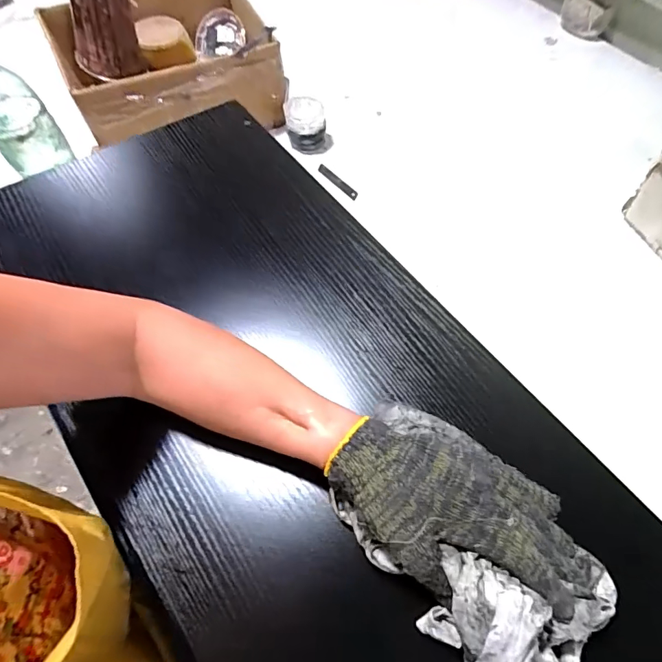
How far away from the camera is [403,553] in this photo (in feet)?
0.819

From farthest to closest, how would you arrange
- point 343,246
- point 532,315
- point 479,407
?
point 532,315
point 343,246
point 479,407

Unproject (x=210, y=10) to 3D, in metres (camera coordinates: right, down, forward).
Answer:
(-0.214, -0.598, 0.961)

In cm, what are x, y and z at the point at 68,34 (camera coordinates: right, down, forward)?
(-41.2, -46.9, 84.8)

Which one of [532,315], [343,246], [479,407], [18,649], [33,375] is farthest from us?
[532,315]

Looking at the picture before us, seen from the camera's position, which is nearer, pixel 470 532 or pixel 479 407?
pixel 470 532

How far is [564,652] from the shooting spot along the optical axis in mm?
226

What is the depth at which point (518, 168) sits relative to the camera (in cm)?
136.6

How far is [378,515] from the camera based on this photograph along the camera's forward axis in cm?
25.9

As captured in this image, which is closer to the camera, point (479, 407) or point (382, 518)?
point (382, 518)

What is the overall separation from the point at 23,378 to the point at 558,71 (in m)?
1.254

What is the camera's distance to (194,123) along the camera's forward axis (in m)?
0.598

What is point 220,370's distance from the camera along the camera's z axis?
323mm

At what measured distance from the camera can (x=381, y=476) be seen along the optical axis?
265mm

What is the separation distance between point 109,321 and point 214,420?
9.4 cm

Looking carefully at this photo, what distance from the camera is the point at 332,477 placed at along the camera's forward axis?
0.947 ft

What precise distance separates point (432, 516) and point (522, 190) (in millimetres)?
1437

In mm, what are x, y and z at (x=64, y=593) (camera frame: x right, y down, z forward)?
(-148, 151, 256)

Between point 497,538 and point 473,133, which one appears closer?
point 497,538

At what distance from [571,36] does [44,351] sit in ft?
3.987

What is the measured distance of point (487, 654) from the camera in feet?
0.705

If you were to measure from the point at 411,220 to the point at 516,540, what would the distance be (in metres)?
1.697

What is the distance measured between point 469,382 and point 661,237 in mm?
502
